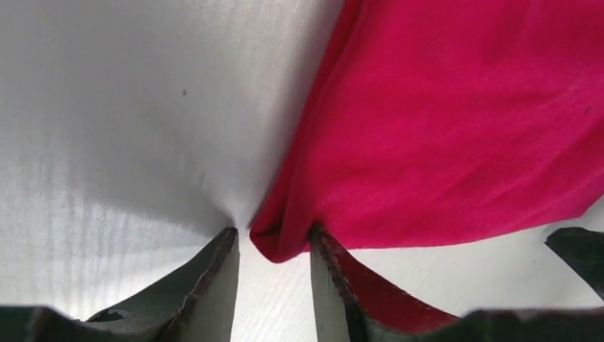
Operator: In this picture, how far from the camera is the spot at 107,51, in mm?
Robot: Somewhere near 91 millimeters.
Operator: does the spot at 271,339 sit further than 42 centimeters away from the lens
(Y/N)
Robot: N
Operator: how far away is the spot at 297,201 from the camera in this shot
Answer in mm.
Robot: 138 millimeters, roughly.
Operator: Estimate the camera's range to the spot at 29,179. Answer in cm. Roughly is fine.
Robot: It's roughly 10 centimeters from the lens.
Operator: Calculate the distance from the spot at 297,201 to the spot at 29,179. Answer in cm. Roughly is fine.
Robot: That's roughly 8 centimeters.
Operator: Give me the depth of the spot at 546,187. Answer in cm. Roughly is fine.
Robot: 21 centimeters from the camera.
